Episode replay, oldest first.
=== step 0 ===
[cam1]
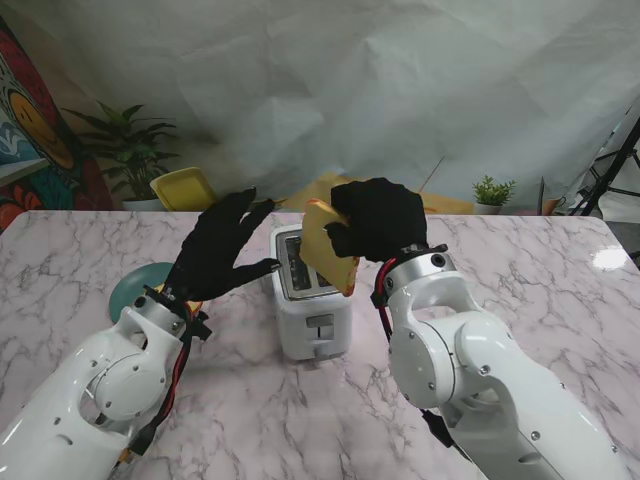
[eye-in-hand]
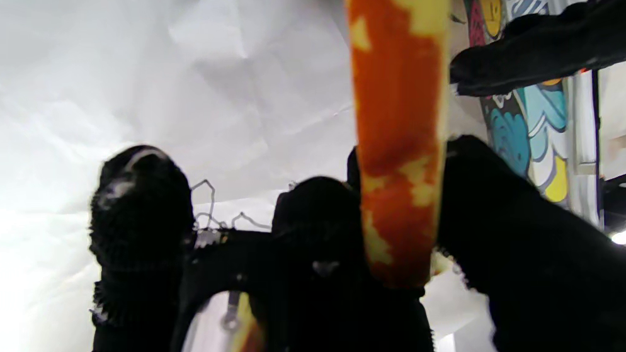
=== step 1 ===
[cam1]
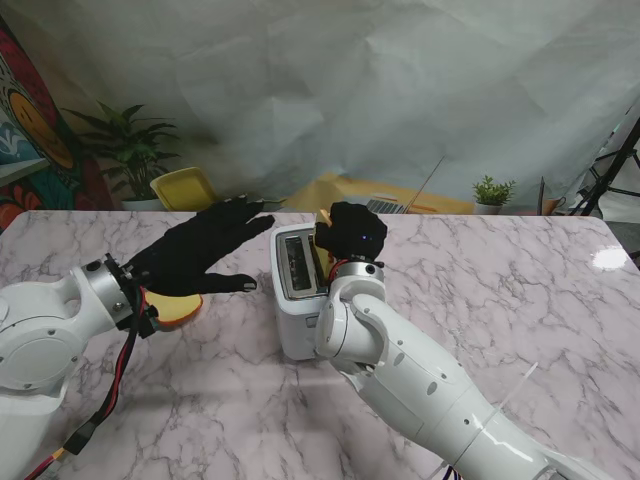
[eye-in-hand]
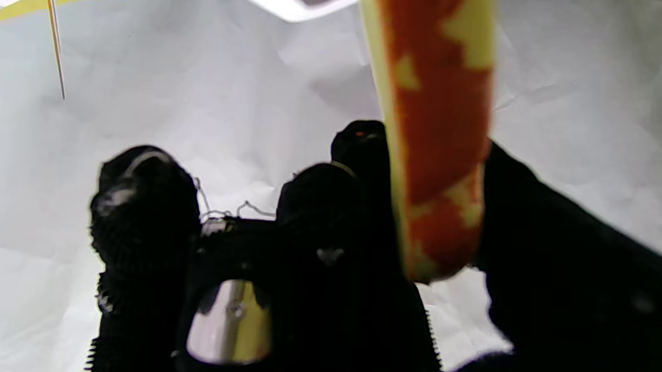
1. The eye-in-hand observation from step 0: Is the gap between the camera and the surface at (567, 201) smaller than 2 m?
Yes.
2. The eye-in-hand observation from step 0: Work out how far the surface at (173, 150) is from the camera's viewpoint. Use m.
Approx. 0.736 m.
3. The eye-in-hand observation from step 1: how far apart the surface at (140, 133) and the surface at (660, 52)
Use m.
Approx. 0.949 m.
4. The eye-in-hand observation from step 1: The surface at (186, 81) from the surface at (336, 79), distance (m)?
Approx. 0.285 m.
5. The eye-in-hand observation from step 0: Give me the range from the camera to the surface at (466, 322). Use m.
Approx. 0.911 m.
